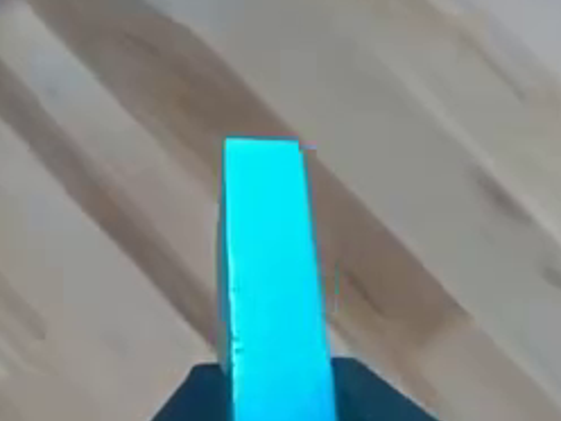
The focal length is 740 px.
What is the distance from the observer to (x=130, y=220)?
0.316 m

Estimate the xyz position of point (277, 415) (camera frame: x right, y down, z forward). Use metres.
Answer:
(-0.001, 0.026, 0.092)

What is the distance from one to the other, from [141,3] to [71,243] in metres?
0.108

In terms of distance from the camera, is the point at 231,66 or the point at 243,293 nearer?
the point at 243,293

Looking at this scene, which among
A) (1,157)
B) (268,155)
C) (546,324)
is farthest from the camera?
(1,157)

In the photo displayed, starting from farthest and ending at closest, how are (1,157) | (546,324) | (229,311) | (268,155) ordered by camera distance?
(1,157) > (546,324) > (268,155) > (229,311)

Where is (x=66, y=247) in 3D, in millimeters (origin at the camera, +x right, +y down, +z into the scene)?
(-96, 17, 319)

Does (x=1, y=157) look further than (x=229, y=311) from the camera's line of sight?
Yes

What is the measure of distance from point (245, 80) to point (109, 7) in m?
0.068

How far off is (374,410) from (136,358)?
243 mm

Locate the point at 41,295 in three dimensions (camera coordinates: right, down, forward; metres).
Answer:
(-0.108, 0.038, 0.320)

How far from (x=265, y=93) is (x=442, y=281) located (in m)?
0.105

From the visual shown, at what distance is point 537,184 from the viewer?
300 mm

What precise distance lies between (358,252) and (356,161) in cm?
3.7

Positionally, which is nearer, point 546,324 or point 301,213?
point 301,213

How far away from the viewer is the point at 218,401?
8.9cm

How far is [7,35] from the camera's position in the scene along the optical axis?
32.2cm

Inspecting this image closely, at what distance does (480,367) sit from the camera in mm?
302

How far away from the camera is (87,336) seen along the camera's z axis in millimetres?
318

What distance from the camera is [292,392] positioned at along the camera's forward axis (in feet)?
0.311

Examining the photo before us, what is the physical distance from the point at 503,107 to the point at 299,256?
21.1 cm

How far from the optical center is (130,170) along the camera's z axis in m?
0.316

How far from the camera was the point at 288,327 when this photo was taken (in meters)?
0.103
